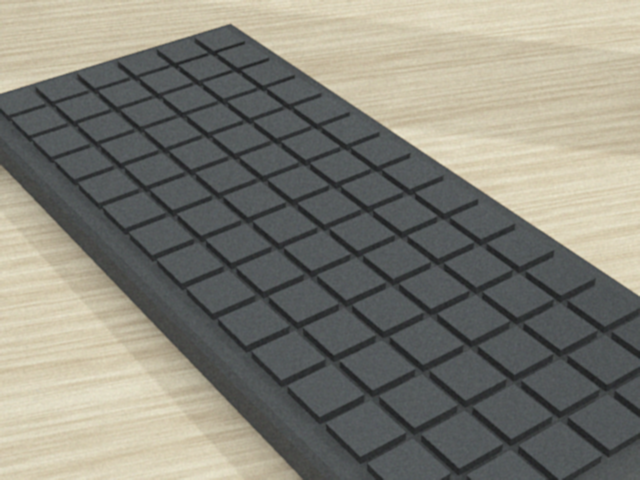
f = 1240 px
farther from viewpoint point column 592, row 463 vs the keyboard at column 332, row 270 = The keyboard at column 332, row 270.
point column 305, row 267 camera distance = 40.8 centimetres.
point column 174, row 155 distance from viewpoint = 46.3 centimetres.
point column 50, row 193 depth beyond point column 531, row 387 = 9.0 centimetres.
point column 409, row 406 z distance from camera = 35.3 centimetres.
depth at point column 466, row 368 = 36.6 centimetres.
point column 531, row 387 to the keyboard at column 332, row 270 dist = 8.0 centimetres.
